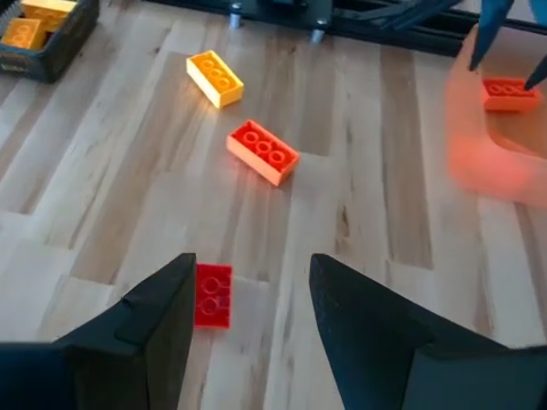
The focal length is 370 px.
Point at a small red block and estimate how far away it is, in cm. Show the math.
Position in the image: (213, 295)
Edge pixels: (212, 327), (214, 264)
Apparent size = √((214 - 212)² + (327 - 264)²) = 63 px
Real size ≈ 4.7 cm
Depth = focal length · real size / apparent size = 370 · 4.7 / 63 = 27.6 cm
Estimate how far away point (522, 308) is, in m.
0.313
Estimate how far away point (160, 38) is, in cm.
45.8
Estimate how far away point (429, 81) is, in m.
0.450
